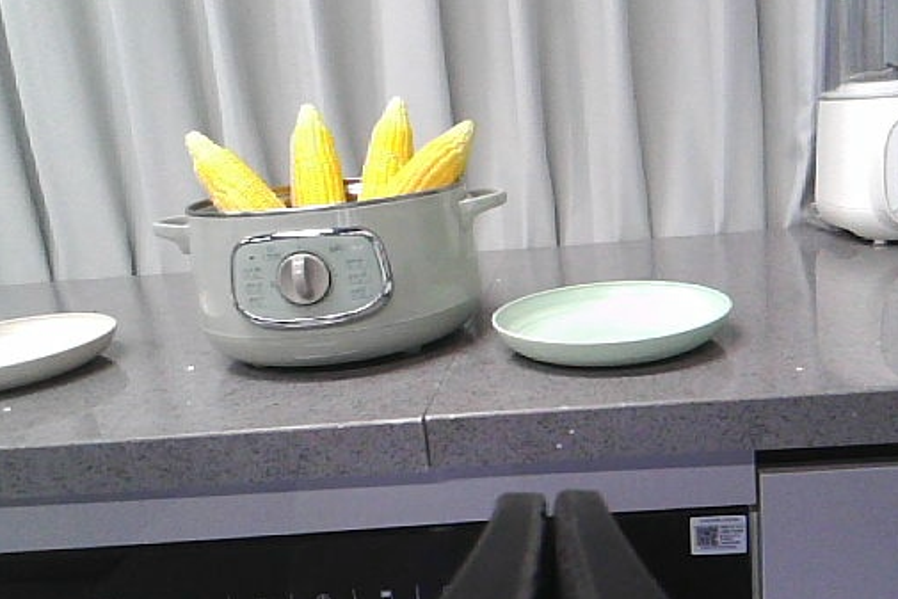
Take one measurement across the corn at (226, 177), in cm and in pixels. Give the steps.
Actual size ≈ 3.9 cm
Edges: (210, 194), (242, 162)
Size in pixels = sqrt((242 - 210)^2 + (194 - 162)^2) = 45 px
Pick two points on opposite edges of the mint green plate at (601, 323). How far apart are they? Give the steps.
Actual size ≈ 18.8 cm
Edges: (493, 323), (722, 323)
Size in pixels = 722 - 493 = 229 px
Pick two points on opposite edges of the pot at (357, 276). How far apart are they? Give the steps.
Actual size ≈ 23.0 cm
Edges: (196, 287), (477, 268)
Size in pixels = sqrt((477 - 196)^2 + (287 - 268)^2) = 282 px
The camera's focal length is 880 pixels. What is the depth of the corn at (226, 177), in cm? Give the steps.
Depth = focal length * actual size / size in pixels = 880 * 3.9 / 45 = 76.3 cm
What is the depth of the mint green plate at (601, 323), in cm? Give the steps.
Depth = focal length * actual size / size in pixels = 880 * 18.8 / 229 = 72.2 cm
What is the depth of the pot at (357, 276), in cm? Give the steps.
Depth = focal length * actual size / size in pixels = 880 * 23.0 / 282 = 71.8 cm
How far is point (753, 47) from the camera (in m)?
1.131
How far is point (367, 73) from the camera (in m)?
1.168
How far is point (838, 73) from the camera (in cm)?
109.2
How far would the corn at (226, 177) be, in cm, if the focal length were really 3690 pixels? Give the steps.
Depth = focal length * actual size / size in pixels = 3690 * 3.9 / 45 = 319.8 cm
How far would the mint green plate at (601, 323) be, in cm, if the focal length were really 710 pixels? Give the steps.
Depth = focal length * actual size / size in pixels = 710 * 18.8 / 229 = 58.3 cm
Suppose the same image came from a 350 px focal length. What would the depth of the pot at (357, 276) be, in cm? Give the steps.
Depth = focal length * actual size / size in pixels = 350 * 23.0 / 282 = 28.5 cm
